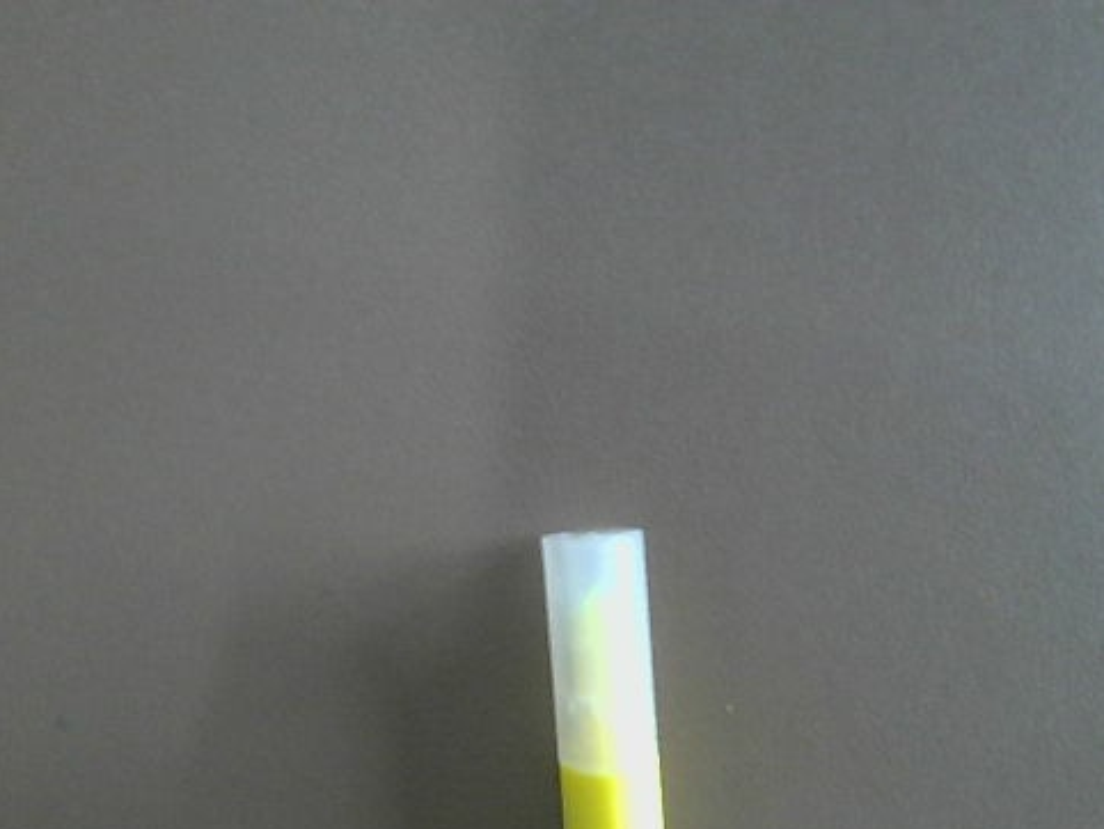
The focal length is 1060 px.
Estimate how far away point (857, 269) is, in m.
0.166
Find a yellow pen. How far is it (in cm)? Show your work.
Position in the image: (592, 566)
Edge pixels: (564, 819), (660, 812)
Span in the image = sqrt((660 - 564)^2 + (819 - 812)^2) = 96 px
Actual span: about 1.5 cm
Depth = focal length * actual span / span in the image = 1060 * 1.5 / 96 = 16.6 cm
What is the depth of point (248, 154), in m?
0.163
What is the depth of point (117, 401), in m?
0.165
